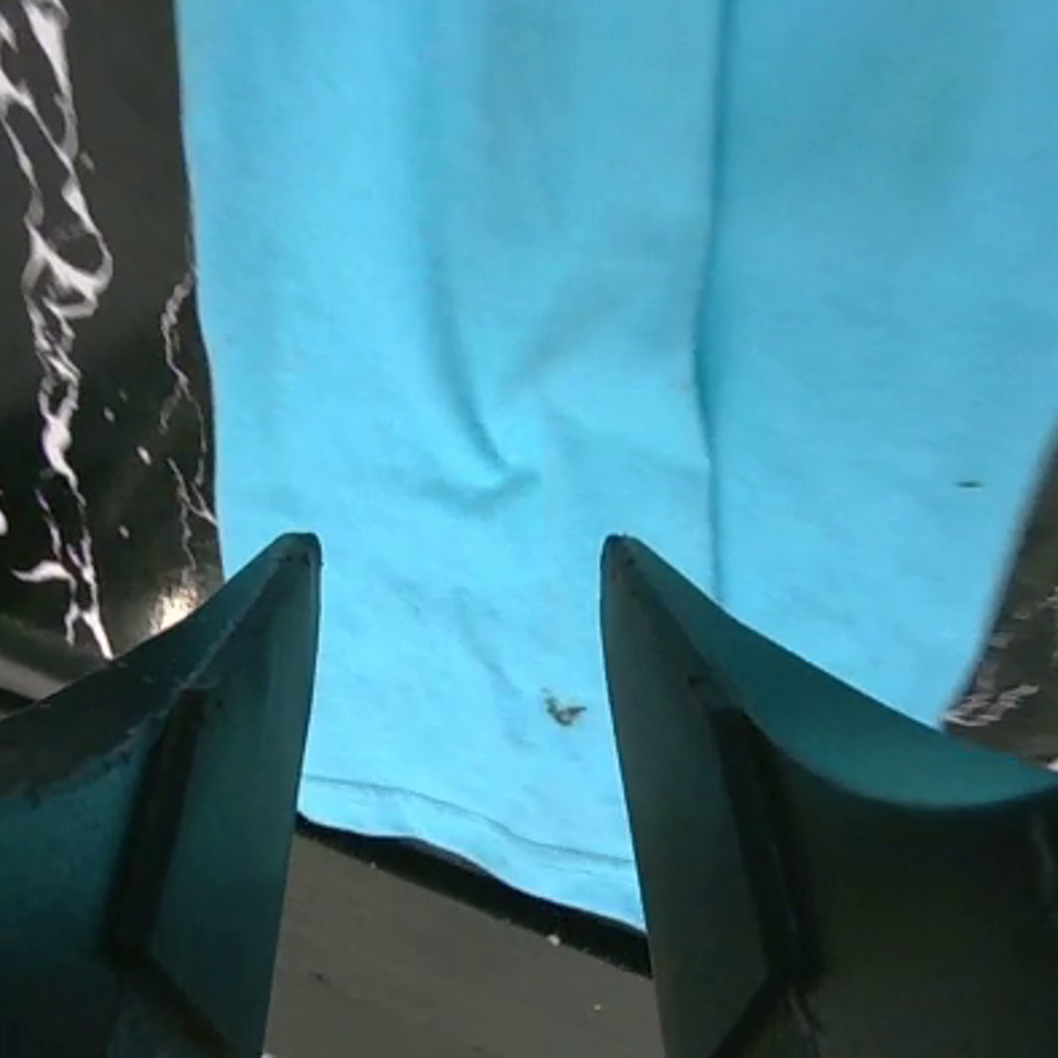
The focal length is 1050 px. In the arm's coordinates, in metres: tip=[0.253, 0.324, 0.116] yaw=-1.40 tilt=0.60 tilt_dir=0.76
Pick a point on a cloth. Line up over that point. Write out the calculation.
Cloth: at (673, 175)
Spot straight below the gripper: (617, 357)
Error right in the image ≈ 0.010 m
Error up in the image ≈ 0.041 m
Image right, in the arm's axes = (cos(yaw), sin(yaw)) = (cos(-1.40), sin(-1.40)) = (0.170, -0.985)
Image up, in the arm's axes = (-sin(yaw), cos(yaw)) = (0.985, 0.170)
Move = error right · image right + error up · image up = 0.010 · (0.170, -0.985) + 0.041 · (0.985, 0.170) = (0.042, -0.003) m
Goal = tip + move = (0.253, 0.324) + (0.042, -0.003) = (0.295, 0.321) m
Distance to move = √(0.042² + (-0.003)²) = 0.042 m
Lined up already (within 0.02 m)? 0.042 ≥ 0.02, so no
